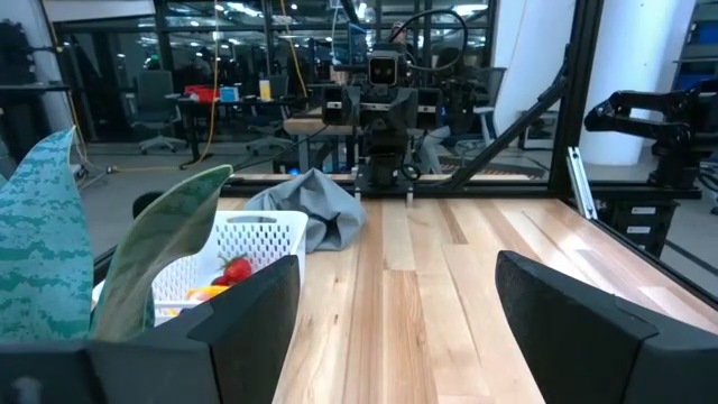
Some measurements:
> How much is the distance from the surface at (169, 147) to the surface at (242, 58)?
1. 1.60 metres 2. 2.59 metres 3. 0.99 metres
1
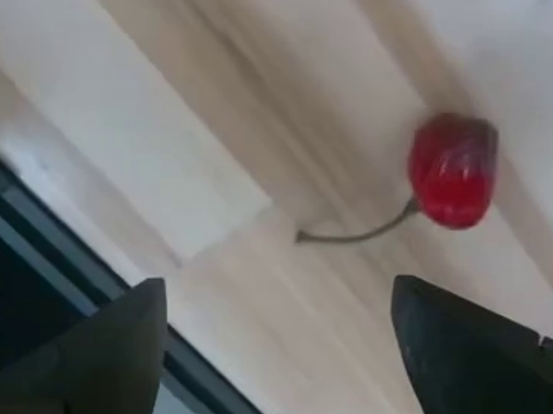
> How much is the distance from the surface at (505, 283) to the surface at (124, 170)?
1. 0.11 metres 2. 0.02 metres 3. 0.22 metres 4. 0.05 metres
1
